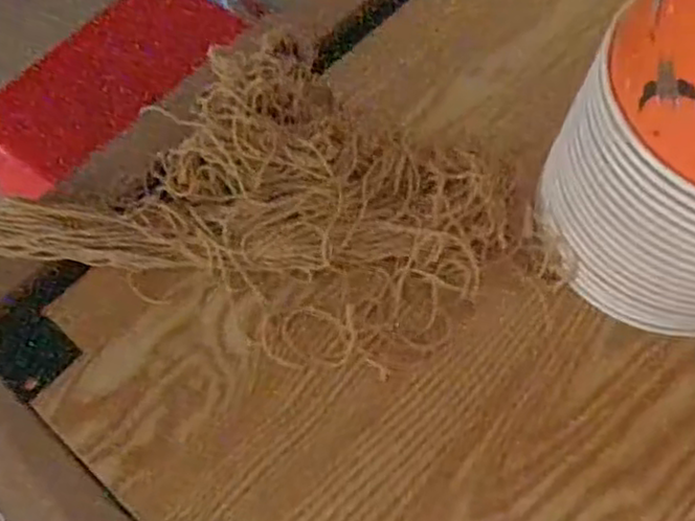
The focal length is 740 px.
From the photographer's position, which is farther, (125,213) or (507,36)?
(507,36)

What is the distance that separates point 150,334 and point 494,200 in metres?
0.230

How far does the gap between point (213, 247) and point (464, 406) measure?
0.178m

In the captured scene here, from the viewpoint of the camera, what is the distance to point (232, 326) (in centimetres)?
44.5

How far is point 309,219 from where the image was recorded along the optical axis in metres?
0.458

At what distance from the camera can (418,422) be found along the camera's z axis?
1.404 ft

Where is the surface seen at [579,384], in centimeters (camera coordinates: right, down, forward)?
(13.7, 7.4, 44.4)

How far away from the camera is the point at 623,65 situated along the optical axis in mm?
361

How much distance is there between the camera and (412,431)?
1.396 feet

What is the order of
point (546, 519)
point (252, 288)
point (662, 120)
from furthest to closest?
1. point (252, 288)
2. point (546, 519)
3. point (662, 120)

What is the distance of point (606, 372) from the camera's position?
44.8 cm

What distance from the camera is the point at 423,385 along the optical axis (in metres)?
0.437

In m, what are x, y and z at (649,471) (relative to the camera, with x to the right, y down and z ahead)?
(0.169, 0.118, 0.421)

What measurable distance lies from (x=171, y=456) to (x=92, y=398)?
0.058m

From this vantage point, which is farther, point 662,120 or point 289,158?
point 289,158

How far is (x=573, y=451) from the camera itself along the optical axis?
1.395ft

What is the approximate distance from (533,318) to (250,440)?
186 millimetres

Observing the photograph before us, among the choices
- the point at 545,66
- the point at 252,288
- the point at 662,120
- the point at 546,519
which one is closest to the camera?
the point at 662,120

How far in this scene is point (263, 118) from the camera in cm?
47.4

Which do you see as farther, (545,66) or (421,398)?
(545,66)

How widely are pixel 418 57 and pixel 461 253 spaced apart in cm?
16.9

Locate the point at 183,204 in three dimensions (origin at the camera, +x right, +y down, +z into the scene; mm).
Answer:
(-103, -35, 462)

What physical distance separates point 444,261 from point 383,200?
2.13 inches
